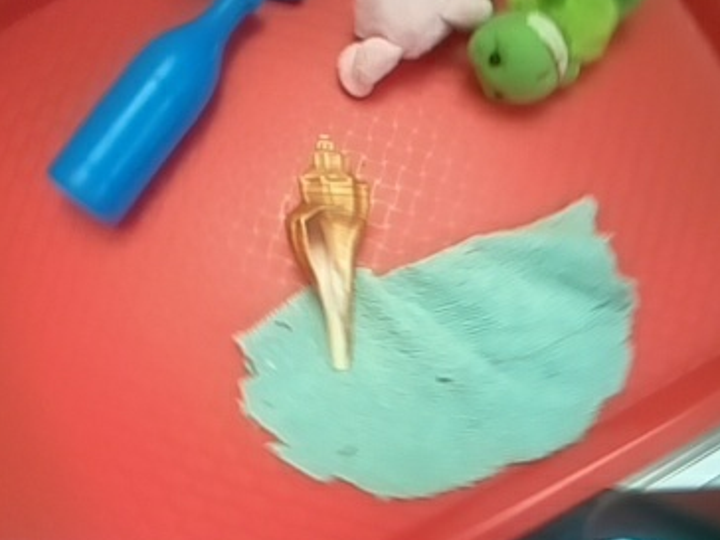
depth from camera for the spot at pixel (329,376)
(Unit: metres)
Approximately 0.246 m.
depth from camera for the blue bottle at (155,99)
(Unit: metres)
Approximately 0.240 m.
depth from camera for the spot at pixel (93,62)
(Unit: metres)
Approximately 0.266 m.
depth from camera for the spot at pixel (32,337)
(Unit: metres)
Approximately 0.250 m.
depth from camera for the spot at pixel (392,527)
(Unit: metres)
Approximately 0.243 m.
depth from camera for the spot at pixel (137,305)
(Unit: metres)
Approximately 0.252 m.
